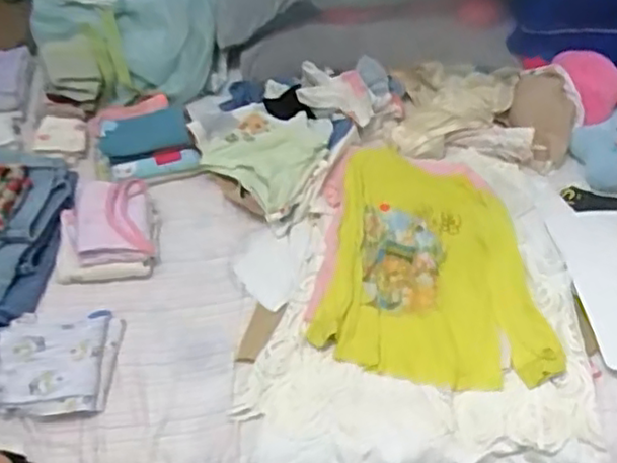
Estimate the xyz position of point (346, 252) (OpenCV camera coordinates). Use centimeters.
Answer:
(7.0, 3.8, 121.0)

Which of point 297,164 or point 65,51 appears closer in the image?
point 297,164

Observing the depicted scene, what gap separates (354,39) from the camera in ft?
4.992

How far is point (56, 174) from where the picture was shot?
4.185 feet

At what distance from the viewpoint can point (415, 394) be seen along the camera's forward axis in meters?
1.021

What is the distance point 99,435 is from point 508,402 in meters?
0.618

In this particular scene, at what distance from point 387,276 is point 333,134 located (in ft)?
1.154

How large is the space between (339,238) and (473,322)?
0.929 ft

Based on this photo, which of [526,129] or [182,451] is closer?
[182,451]

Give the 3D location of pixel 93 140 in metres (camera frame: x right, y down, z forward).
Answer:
(-0.429, -0.184, 1.389)

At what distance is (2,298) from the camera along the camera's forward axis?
1.152 meters

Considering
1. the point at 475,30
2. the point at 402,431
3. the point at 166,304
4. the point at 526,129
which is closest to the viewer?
the point at 402,431

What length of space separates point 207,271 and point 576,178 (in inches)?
29.65

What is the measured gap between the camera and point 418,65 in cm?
150.8

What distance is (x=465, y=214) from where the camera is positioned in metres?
1.259

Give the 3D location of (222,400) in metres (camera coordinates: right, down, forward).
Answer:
(-0.132, 0.261, 1.063)

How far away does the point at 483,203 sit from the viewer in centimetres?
127.2

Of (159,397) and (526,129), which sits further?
(526,129)

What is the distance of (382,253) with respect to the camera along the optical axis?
1.217m

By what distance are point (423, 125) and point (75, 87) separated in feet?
2.409

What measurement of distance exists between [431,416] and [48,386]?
1.883 ft

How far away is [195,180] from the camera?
1.368 meters

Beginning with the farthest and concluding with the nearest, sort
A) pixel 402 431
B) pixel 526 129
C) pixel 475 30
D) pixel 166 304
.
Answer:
pixel 475 30
pixel 526 129
pixel 166 304
pixel 402 431
